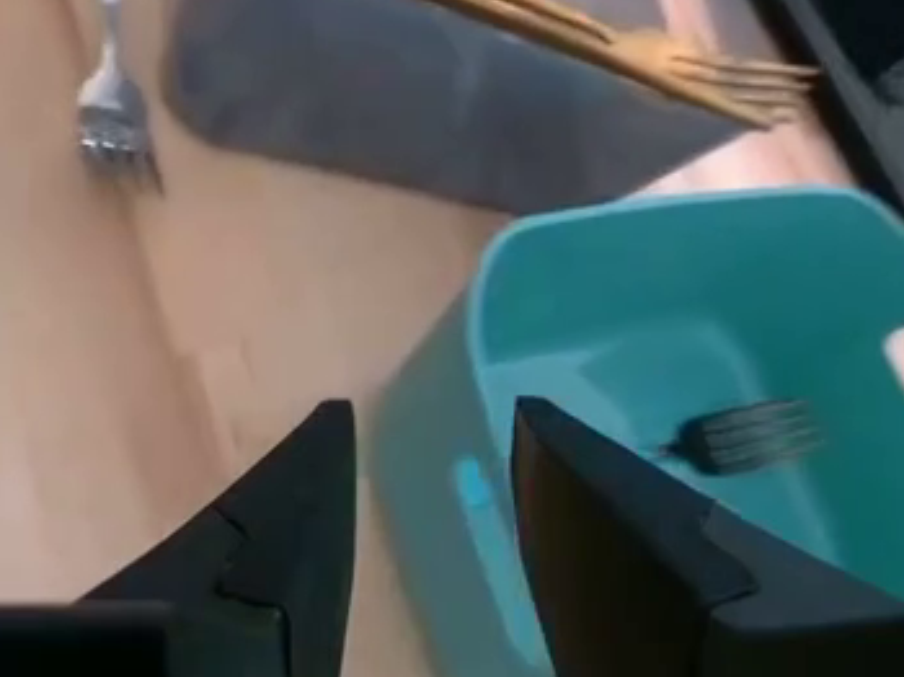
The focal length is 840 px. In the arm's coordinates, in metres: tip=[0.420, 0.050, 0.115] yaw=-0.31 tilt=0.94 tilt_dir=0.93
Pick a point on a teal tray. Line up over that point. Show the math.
Teal tray: pixel (577, 337)
Where the gripper would land: (199, 584)
Gap right in the picture ≈ 0.125 m
Gap up in the picture ≈ 0.092 m
Picture right, in the arm's axes = (cos(yaw), sin(yaw)) = (cos(-0.31), sin(-0.31)) = (0.952, -0.305)
Picture up, in the arm's axes = (-sin(yaw), cos(yaw)) = (0.305, 0.952)
Move = gap right × picture right + gap up × picture up = 0.125 × (0.952, -0.305) + 0.092 × (0.305, 0.952) = (0.147, 0.049) m
Goal = tip + move = (0.420, 0.050) + (0.147, 0.049) = (0.567, 0.099) m
Length of the move = √(0.147² + 0.049²) = 0.155 m
Lined up before the move (within 0.02 m)? 0.155 ≥ 0.02, so no
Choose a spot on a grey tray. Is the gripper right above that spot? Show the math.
Grey tray: pixel (396, 86)
Where the gripper would land: (199, 584)
Gap right in the picture ≈ 0.034 m
Gap up in the picture ≈ 0.140 m
Picture right, in the arm's axes = (cos(yaw), sin(yaw)) = (cos(-0.31), sin(-0.31)) = (0.952, -0.305)
Picture up, in the arm's axes = (-sin(yaw), cos(yaw)) = (0.305, 0.952)
Move = gap right × picture right + gap up × picture up = 0.034 × (0.952, -0.305) + 0.140 × (0.305, 0.952) = (0.075, 0.123) m
Goal = tip + move = (0.420, 0.050) + (0.075, 0.123) = (0.495, 0.173) m
Length of the move = √(0.075² + 0.123²) = 0.144 m
Lined up (within 0.02 m)? 0.144 ≥ 0.02, so no
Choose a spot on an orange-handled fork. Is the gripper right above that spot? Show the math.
Orange-handled fork: pixel (109, 86)
Where the gripper would land: (199, 584)
Gap right in the picture ≈ -0.045 m
Gap up in the picture ≈ 0.145 m
Picture right, in the arm's axes = (cos(yaw), sin(yaw)) = (cos(-0.31), sin(-0.31)) = (0.952, -0.305)
Picture up, in the arm's axes = (-sin(yaw), cos(yaw)) = (0.305, 0.952)
Move = gap right × picture right + gap up × picture up = -0.045 × (0.952, -0.305) + 0.145 × (0.305, 0.952) = (0.001, 0.152) m
Goal = tip + move = (0.420, 0.050) + (0.001, 0.152) = (0.421, 0.202) m
Length of the move = √(0.001² + 0.152²) = 0.152 m
Lined up (within 0.02 m)? 0.152 ≥ 0.02, so no
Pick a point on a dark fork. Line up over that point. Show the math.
Dark fork: pixel (745, 432)
Where the gripper would land: (199, 584)
Gap right in the picture ≈ 0.198 m
Gap up in the picture ≈ 0.068 m
Picture right, in the arm's axes = (cos(yaw), sin(yaw)) = (cos(-0.31), sin(-0.31)) = (0.952, -0.305)
Picture up, in the arm's axes = (-sin(yaw), cos(yaw)) = (0.305, 0.952)
Move = gap right × picture right + gap up × picture up = 0.198 × (0.952, -0.305) + 0.068 × (0.305, 0.952) = (0.209, 0.004) m
Goal = tip + move = (0.420, 0.050) + (0.209, 0.004) = (0.629, 0.054) m
Length of the move = √(0.209² + 0.004²) = 0.209 m
Lined up before the move (within 0.02 m)? 0.209 ≥ 0.02, so no
